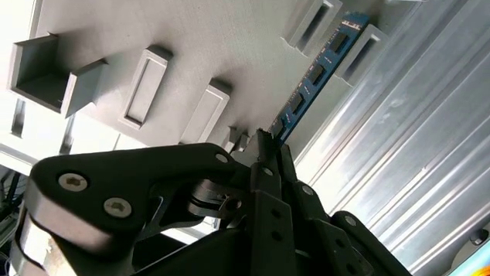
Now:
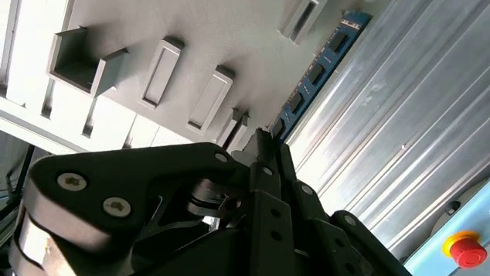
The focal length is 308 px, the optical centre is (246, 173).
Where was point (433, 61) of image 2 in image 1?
[464, 72]
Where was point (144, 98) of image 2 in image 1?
[126, 116]
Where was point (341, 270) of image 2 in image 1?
on the gripper
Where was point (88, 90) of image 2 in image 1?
[58, 109]
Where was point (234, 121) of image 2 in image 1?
[231, 144]
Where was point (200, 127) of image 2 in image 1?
hidden
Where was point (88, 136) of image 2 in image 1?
hidden
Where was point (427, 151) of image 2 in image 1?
[452, 173]
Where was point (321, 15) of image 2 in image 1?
[333, 20]
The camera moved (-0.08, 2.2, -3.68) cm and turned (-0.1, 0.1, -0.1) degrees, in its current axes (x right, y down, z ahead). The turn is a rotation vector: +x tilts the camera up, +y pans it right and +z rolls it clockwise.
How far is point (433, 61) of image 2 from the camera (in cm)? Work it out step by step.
In image 1: (464, 72)
Lens distortion: small
Without the rotation = (464, 72) rotated by (0.1, -0.1, 0.1) degrees = (463, 72)
Parallax in x = 463 - 433 = 30 px
Pixels from centre = 463 - 246 = 217 px
Depth = (focal length * move right - pixels from centre * move ahead) / parallax = (308 * (-0.08) - 217 * (-3.68)) / 30 = (-24.64 - (-798.56)) / 30 = 773.92 / 30 = 25.8 cm
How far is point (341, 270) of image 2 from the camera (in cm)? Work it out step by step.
In image 1: it moves with the camera, so can't triangulate
Estimated depth ~ 8.4 cm
